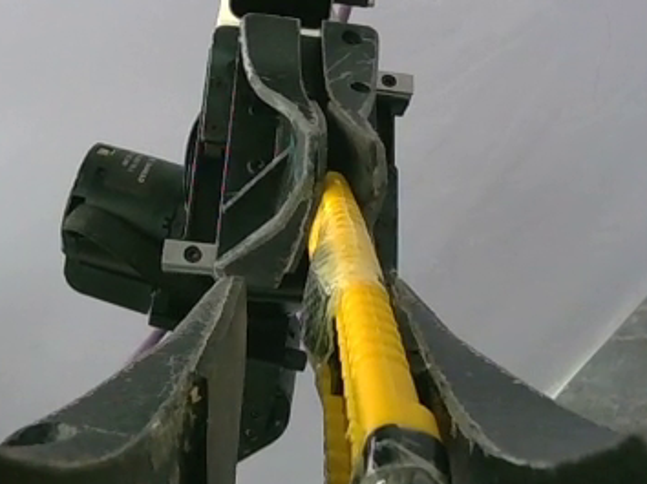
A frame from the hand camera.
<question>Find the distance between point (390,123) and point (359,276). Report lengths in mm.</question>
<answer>158</answer>
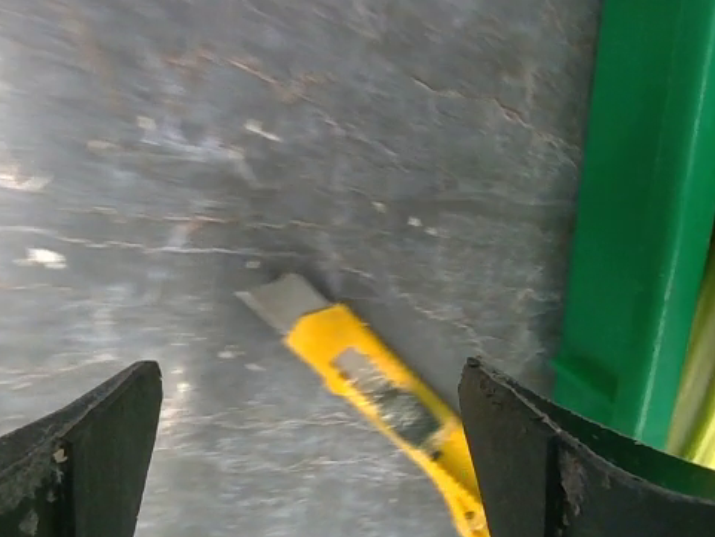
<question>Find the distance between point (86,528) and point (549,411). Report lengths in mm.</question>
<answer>86</answer>
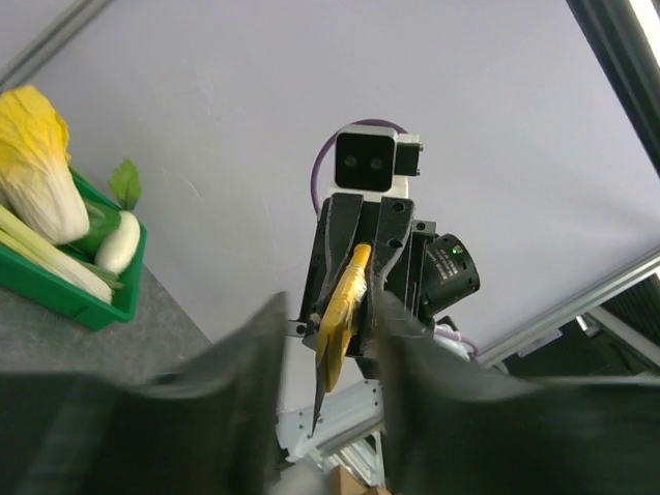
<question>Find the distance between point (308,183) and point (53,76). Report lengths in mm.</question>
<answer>526</answer>
